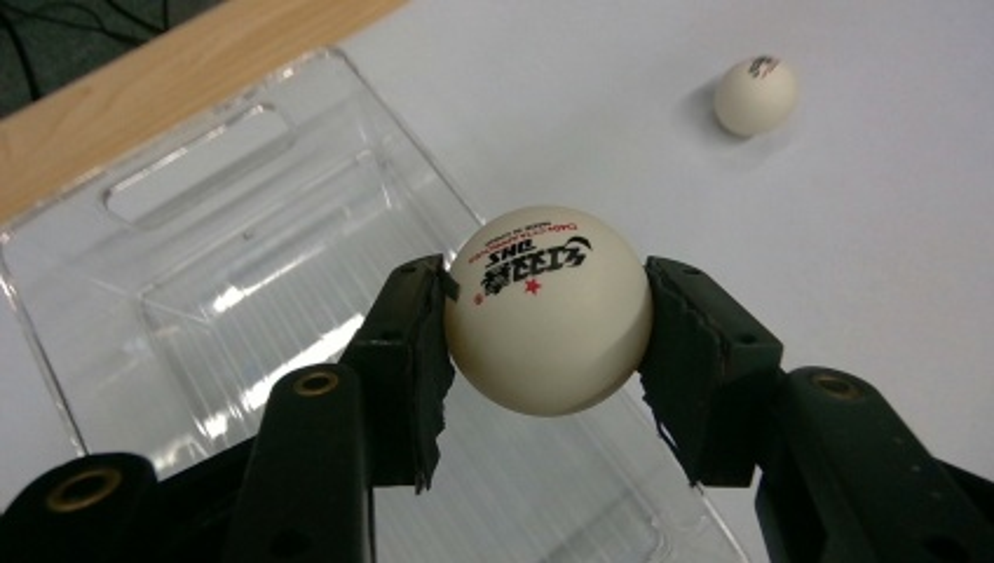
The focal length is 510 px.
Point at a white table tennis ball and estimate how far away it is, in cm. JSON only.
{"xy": [758, 87], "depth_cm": 25.3}
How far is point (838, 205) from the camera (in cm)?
27.3
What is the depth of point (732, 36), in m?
0.306
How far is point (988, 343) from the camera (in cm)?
25.0
